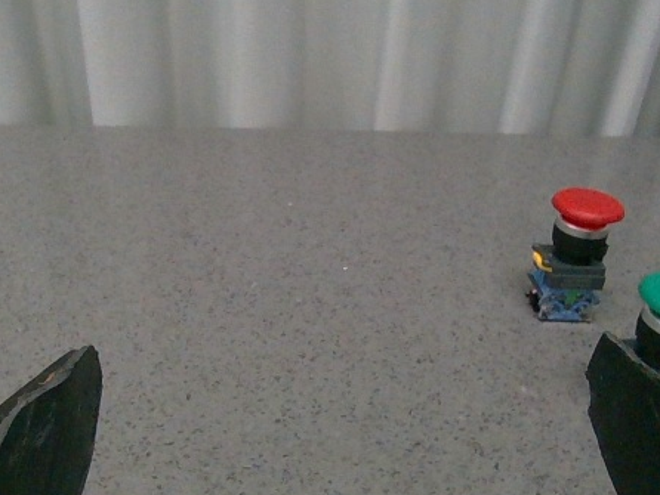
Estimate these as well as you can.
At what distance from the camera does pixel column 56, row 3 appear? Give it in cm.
59.6 centimeters
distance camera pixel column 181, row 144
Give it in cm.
59.7 centimeters
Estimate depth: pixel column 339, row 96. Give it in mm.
657 millimeters
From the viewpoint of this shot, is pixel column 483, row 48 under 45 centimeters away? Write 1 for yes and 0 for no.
0
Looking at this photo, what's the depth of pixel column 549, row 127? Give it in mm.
686 millimeters
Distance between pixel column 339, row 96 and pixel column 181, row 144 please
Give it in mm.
184 millimeters
